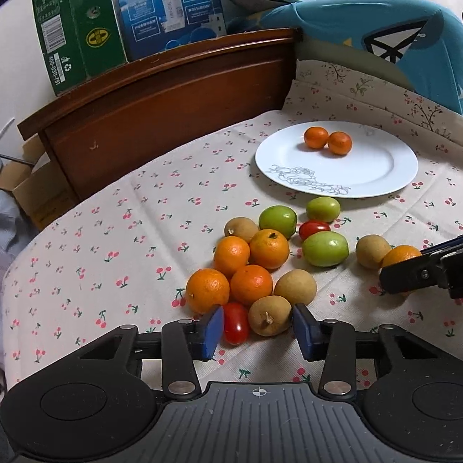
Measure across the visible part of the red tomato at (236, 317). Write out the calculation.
Actual size: about 3.0 cm
Opposite edges: (235, 346), (237, 302)
Size in the image = sqrt((237 - 235)^2 + (346 - 302)^2) = 44 px
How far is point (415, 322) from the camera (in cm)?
15.8
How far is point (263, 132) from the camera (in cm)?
40.3
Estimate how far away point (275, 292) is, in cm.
18.0
